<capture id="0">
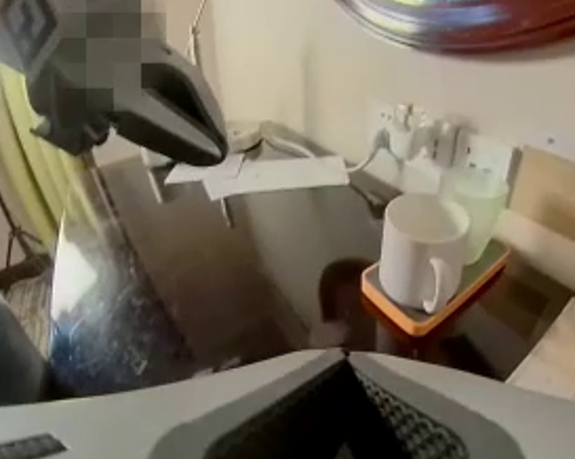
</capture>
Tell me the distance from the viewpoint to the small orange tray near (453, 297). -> ~30.5 centimeters.
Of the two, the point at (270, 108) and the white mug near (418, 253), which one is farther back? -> The point at (270, 108).
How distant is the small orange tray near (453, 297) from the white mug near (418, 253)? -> ~9.0 centimeters.
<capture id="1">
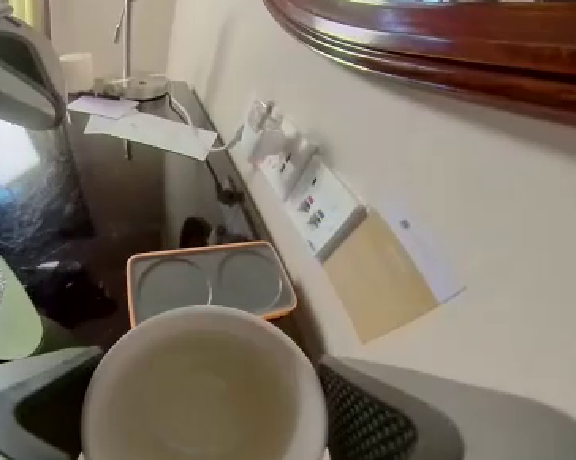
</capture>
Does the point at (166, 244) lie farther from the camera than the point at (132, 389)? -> Yes.
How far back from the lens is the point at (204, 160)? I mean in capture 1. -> ~41.8 centimeters.
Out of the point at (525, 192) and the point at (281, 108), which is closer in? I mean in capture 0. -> The point at (525, 192).
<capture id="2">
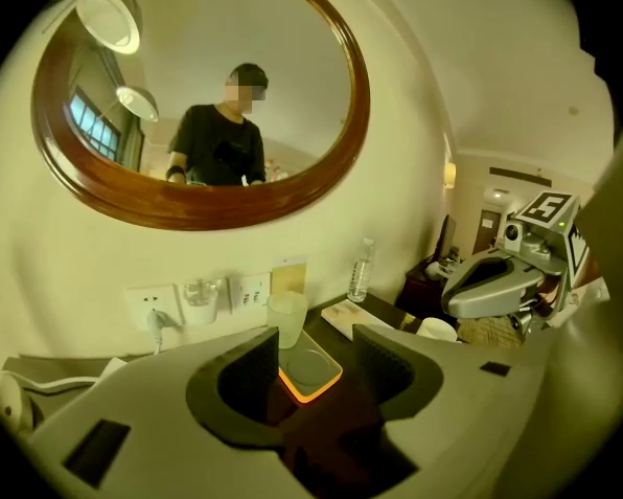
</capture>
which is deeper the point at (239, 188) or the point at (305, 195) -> The point at (305, 195).
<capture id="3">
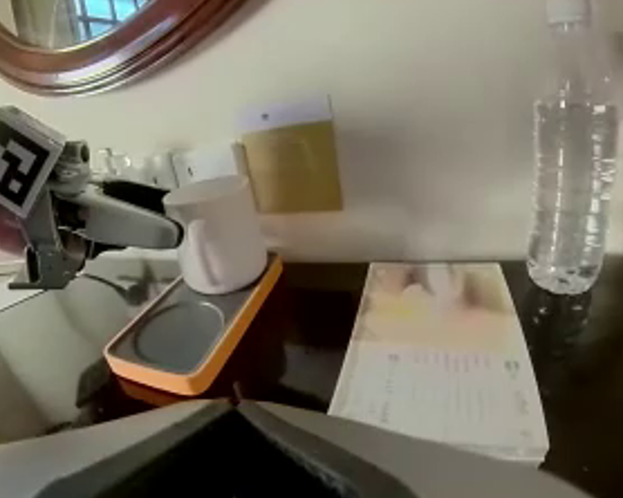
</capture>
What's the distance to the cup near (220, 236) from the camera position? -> ~27.4 centimeters.
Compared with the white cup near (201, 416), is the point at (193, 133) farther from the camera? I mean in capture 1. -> Yes.
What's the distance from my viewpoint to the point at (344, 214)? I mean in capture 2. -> ~46.0 centimeters.
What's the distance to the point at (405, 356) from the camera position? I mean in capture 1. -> ~20.7 centimeters.
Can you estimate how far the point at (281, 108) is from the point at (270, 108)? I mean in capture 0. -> ~7.3 centimeters.
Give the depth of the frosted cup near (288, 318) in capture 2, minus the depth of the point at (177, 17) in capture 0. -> -86.2 centimeters.
